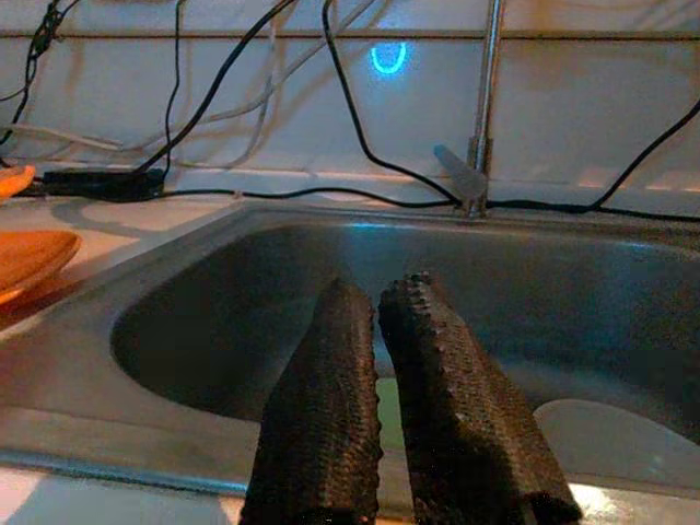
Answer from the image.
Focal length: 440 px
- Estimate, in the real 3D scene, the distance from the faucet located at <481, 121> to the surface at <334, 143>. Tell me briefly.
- Roughly 19 cm in a straight line.
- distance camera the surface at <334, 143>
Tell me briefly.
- 57 cm from the camera.
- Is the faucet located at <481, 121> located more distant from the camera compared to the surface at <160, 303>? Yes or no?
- yes
